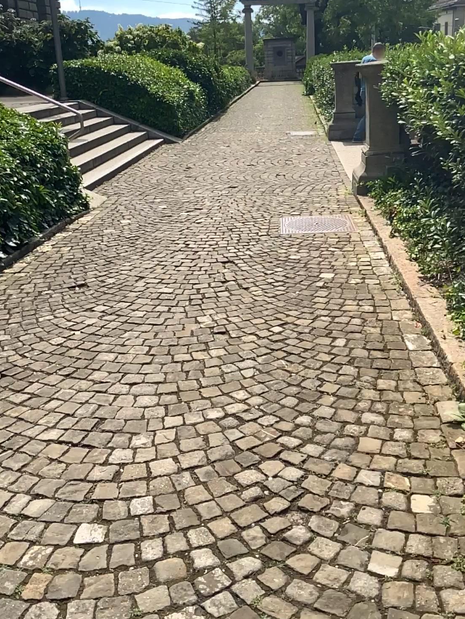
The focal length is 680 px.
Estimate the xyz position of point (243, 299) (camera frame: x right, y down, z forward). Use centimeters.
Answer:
(7, -6, 428)

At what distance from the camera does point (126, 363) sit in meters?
3.47

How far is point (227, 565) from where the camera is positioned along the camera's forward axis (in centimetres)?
204

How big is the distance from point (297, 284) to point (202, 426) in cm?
187

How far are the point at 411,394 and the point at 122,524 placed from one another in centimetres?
141

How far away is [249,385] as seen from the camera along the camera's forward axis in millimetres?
3178

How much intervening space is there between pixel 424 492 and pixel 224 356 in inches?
55.5

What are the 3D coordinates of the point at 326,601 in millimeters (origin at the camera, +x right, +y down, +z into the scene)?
(258, 801, 1900)

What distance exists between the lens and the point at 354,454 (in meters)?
2.57

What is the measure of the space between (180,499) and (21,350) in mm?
1750

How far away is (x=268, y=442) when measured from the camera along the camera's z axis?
269 centimetres

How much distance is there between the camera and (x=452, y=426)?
8.87 feet

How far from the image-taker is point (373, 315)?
3906mm

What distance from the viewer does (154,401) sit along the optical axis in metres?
3.07

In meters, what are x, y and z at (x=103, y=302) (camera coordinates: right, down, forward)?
(-0.84, -0.04, 4.45)

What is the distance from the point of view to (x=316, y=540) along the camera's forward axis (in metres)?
2.13
